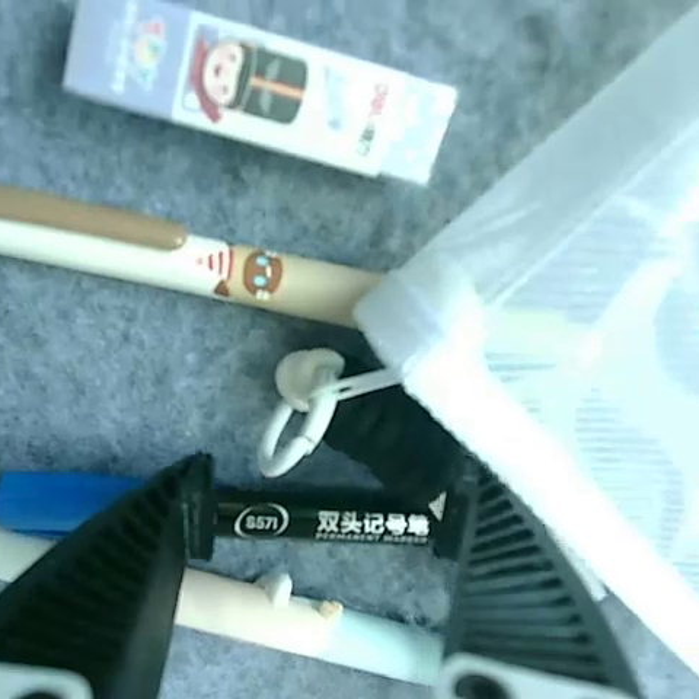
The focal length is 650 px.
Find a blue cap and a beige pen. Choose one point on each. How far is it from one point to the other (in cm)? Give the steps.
Blue cap: pixel (50, 501), depth ≈ 13.4 cm
Beige pen: pixel (112, 241), depth ≈ 11.9 cm
Offset in the image plane ≈ 5.3 cm
Depth offset = 13.4 - 11.9 = 1.5 cm
Distance = √(offset in the image plane² + depth offset²) = √(5.3² + 1.5²) = 5.5 cm
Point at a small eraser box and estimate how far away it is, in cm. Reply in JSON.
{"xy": [257, 88], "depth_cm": 10.2}
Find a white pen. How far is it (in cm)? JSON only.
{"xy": [214, 603], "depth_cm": 14.7}
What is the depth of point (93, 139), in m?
0.120
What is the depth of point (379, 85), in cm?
10.3
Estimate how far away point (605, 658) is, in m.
0.078
